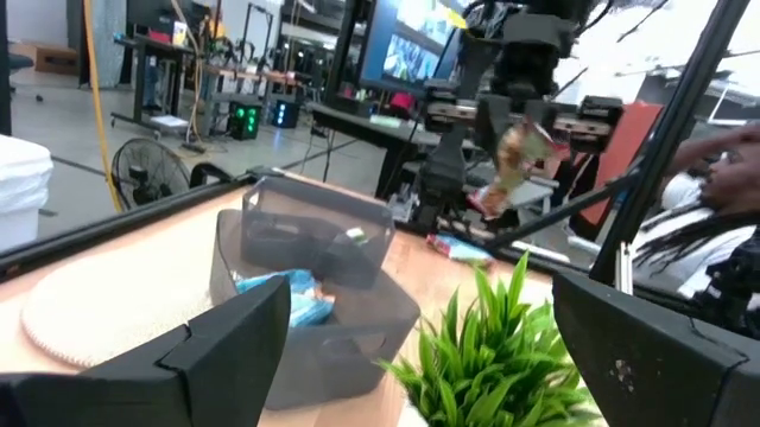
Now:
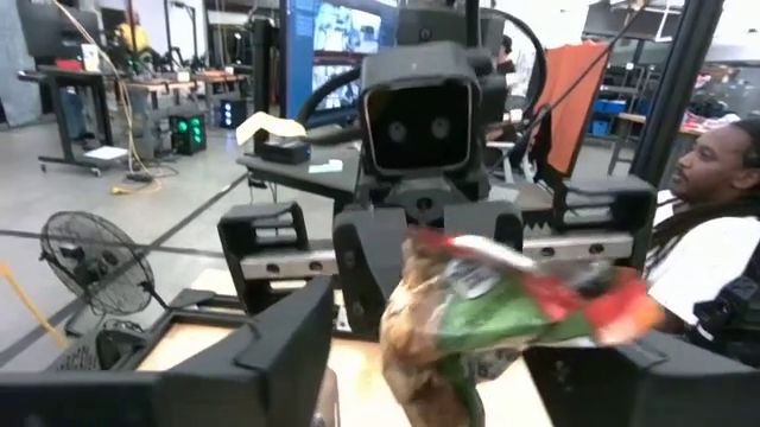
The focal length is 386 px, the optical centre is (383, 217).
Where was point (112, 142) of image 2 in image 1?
[176, 114]
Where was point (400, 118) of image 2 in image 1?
moved
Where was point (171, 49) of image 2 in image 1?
[245, 43]
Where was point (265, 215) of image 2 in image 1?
moved
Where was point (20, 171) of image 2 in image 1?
[93, 121]
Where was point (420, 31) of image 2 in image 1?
moved
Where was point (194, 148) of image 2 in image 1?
[245, 136]
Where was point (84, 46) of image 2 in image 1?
[177, 24]
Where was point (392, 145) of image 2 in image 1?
moved
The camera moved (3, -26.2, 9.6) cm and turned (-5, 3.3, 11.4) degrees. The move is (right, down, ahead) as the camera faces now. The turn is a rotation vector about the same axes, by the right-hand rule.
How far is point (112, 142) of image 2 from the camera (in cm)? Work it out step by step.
Match in image 1: (176, 114)
Lens distortion: small
Corrected for the turn = (176, 114) rotated by (5, -3.3, -11.4) degrees = (120, 121)
Disparity in y = 121 - 142 = -21 px
Pixels from centre = 121 - 217 = -96 px
Depth = (focal length · move down - pixels from centre · move ahead) / disparity = (386 · (-26.2) - (-96) · 9.6) / (-21) = (-10113.2 - (-921.6)) / (-21) = -9191.6 / (-21) = 437.7 cm
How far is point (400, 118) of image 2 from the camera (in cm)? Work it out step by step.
Match in image 1: it moved, so can't triangulate
Estimated depth ≈ 16.2 cm
